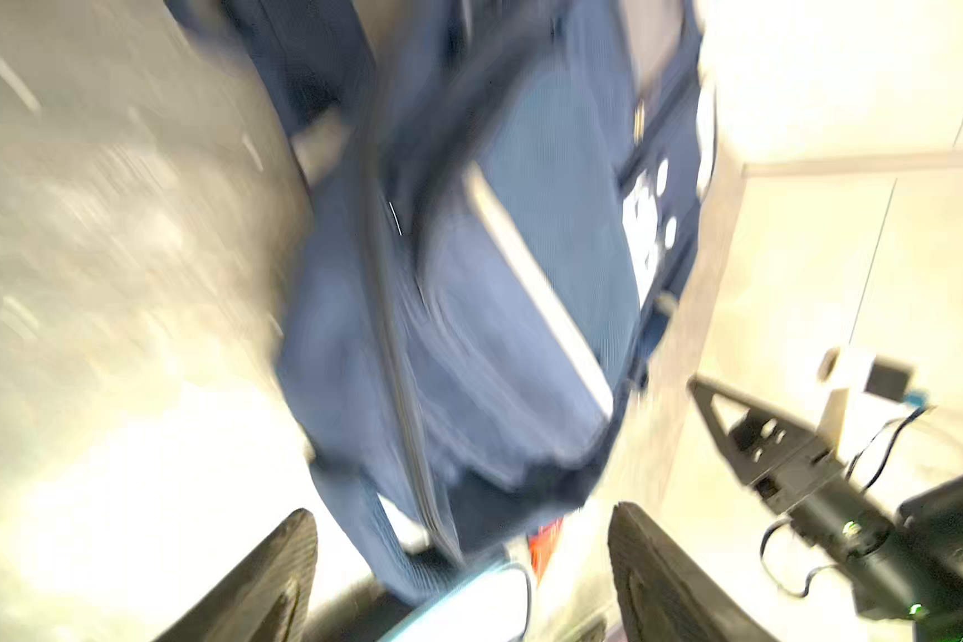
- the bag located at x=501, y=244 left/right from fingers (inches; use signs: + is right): 0.8
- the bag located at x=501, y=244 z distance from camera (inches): 6.8
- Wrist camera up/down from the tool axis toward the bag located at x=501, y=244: up
